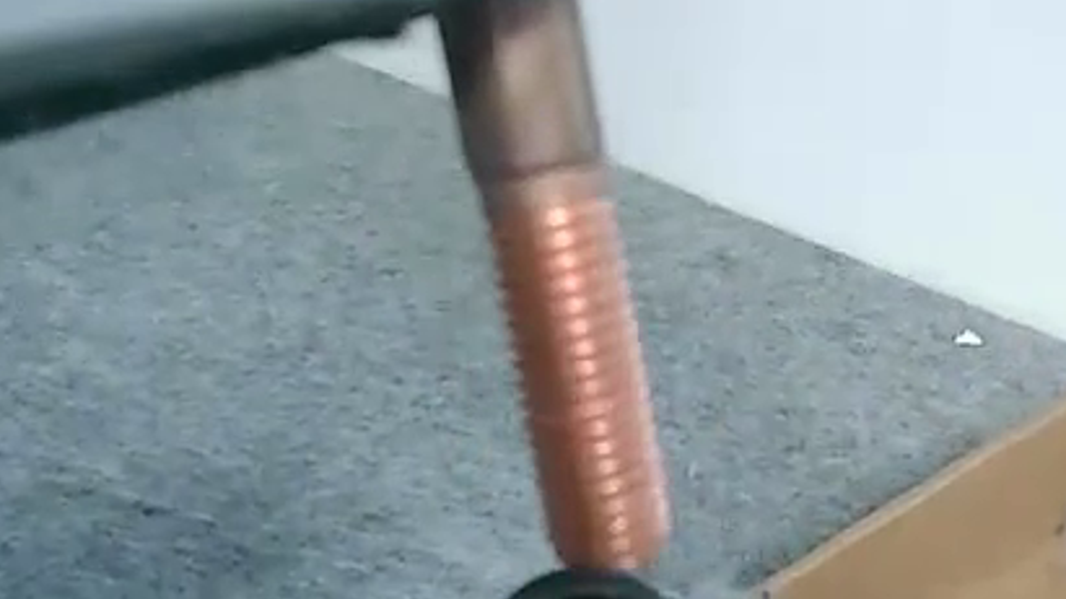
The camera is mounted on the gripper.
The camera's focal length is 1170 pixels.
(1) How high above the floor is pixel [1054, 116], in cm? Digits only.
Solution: 8.1
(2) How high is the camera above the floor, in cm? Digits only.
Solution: 21.2
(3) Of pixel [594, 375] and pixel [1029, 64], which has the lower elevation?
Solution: pixel [1029, 64]
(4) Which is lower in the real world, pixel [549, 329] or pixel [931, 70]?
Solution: pixel [931, 70]
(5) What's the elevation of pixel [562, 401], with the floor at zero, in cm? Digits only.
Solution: 16.3
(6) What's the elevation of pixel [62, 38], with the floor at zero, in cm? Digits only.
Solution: 19.6
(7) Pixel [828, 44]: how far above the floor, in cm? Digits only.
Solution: 8.2
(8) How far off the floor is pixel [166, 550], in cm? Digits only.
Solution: 0.0
